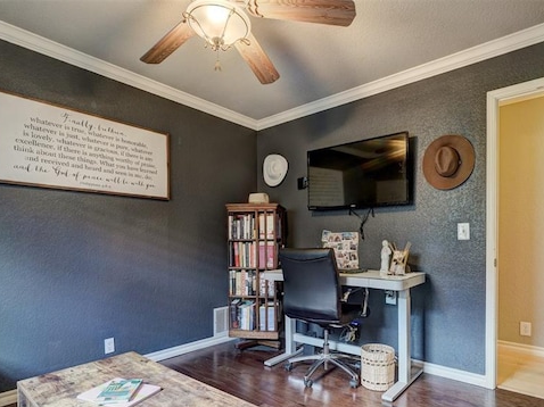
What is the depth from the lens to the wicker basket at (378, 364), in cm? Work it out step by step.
Edges: (378, 343), (378, 391)
Physical size across the view ≈ 33.9 cm
Size in the image = 391 - 343 = 48 px
Focal length ≈ 330 px
Depth = focal length * physical size / size in the image = 330 * 33.9 / 48 = 233.1 cm
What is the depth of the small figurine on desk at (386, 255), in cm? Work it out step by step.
Edges: (388, 240), (383, 274)
Physical size across the view ≈ 26.9 cm
Size in the image = sqrt((388 - 383)^2 + (274 - 240)^2) = 34 px
Depth = focal length * physical size / size in the image = 330 * 26.9 / 34 = 261.1 cm
